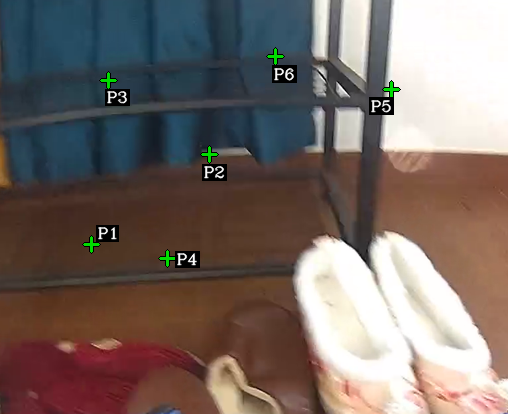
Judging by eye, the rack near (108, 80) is 802 millimeters from the camera.
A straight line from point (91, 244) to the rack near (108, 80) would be 282 millimeters long.
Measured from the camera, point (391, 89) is 894 millimeters away.
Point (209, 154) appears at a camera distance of 876 millimeters.
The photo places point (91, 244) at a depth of 712 millimeters.
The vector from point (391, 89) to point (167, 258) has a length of 522 millimeters.
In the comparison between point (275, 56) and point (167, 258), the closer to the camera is point (167, 258).
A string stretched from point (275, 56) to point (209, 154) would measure 204 millimeters.
